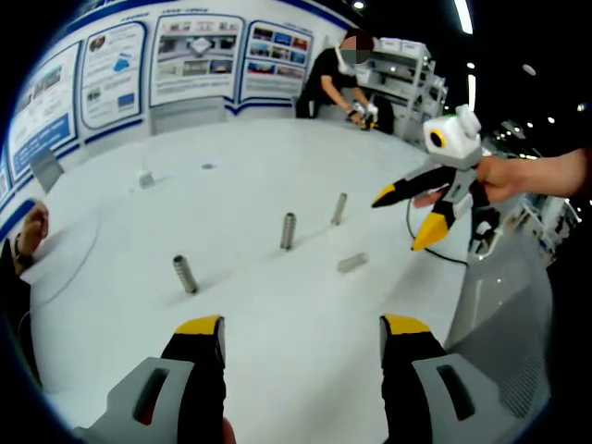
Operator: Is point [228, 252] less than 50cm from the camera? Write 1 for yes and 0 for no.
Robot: 1
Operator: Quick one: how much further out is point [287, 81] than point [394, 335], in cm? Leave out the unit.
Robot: 195.3
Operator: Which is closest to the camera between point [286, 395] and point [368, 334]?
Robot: point [286, 395]
